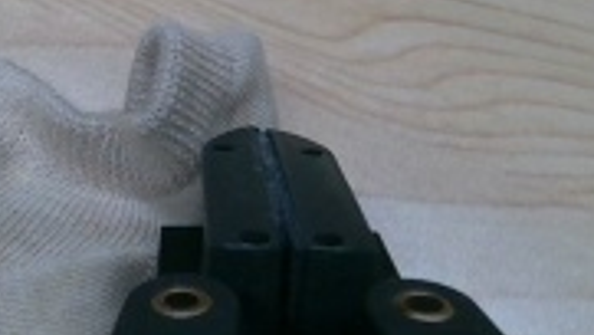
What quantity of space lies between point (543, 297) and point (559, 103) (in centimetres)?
3.9

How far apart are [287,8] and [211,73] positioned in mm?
39

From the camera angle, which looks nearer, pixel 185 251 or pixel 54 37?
pixel 185 251

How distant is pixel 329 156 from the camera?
96mm

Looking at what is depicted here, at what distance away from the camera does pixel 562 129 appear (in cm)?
13.8

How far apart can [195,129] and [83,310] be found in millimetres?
30

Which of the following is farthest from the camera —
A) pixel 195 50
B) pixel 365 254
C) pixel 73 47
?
pixel 73 47

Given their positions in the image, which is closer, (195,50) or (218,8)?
(195,50)

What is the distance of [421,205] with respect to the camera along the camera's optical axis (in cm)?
12.5

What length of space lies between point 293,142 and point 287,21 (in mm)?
47

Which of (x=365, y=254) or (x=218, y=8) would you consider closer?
(x=365, y=254)

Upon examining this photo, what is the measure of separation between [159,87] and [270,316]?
0.04 meters

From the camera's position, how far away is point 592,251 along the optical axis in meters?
0.13

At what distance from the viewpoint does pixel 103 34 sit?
0.423 feet

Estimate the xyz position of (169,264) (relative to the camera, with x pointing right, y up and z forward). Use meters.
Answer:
(-0.015, -0.011, 0.083)

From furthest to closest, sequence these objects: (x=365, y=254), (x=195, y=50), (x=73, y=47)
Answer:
1. (x=73, y=47)
2. (x=195, y=50)
3. (x=365, y=254)

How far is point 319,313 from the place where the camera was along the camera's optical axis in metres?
0.08

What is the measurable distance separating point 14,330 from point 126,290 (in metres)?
0.01

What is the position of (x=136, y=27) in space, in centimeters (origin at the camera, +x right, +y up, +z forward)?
(-3.0, 2.6, 13.1)

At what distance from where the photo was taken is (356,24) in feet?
0.46

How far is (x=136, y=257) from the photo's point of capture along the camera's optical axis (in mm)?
94

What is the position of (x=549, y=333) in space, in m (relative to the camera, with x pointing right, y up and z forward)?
(0.039, -0.026, 0.119)

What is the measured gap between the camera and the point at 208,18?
0.442 ft
